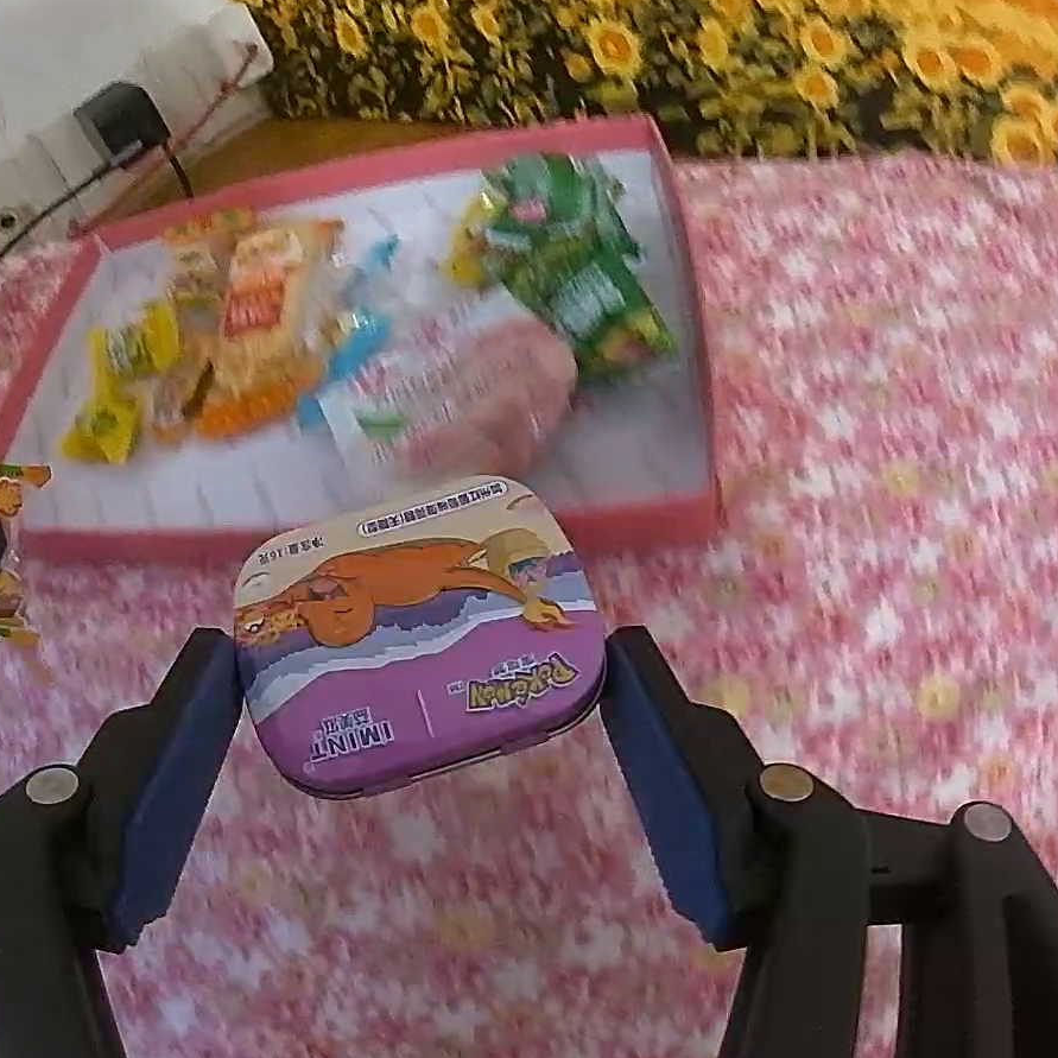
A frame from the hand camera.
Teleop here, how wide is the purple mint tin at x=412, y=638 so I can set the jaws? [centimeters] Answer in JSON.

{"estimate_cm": 5.8}

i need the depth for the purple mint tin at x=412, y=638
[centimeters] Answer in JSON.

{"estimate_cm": 11.2}

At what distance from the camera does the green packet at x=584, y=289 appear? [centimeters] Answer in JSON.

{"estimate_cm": 21.0}

